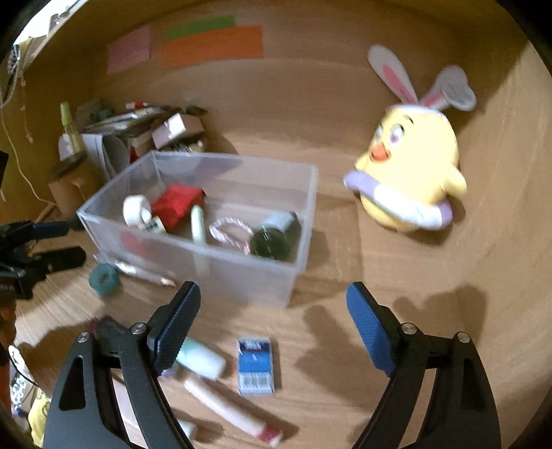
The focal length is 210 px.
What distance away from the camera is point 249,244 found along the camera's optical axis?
0.206 m

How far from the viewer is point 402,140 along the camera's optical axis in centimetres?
20.0

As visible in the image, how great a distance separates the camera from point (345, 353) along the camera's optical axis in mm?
158

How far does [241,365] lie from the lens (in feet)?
0.473

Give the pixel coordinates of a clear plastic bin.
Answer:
[304, 193]

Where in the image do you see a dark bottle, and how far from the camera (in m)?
(276, 235), 0.193 m

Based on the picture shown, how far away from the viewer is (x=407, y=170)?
20.1 cm

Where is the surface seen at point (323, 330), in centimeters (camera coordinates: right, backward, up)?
(4.7, -17.6, -9.2)

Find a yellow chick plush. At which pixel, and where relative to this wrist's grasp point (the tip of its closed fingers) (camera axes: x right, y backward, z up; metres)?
[411, 173], offset (0.156, -0.069, 0.100)

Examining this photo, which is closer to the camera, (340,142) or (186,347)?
(186,347)

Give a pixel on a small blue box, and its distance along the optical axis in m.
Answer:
[255,364], 0.146 m

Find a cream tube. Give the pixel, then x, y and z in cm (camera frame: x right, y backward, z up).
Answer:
(228, 408), at (-3.2, -11.1, -12.9)

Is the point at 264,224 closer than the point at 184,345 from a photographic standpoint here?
No

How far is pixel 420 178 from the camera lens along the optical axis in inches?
7.64

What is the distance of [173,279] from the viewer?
20.6 cm

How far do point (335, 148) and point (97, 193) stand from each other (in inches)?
14.91

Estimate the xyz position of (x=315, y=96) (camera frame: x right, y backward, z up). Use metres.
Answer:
(0.072, -0.297, 0.219)

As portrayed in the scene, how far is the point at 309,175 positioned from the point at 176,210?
176 millimetres

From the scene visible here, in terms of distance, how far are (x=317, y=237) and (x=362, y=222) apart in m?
0.079

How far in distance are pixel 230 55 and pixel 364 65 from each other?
22.3cm

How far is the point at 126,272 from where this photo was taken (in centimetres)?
20.5

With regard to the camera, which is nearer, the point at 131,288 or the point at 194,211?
the point at 131,288

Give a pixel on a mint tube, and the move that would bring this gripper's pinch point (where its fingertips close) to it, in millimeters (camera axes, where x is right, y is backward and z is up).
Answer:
(204,357), offset (-55, -11, -65)
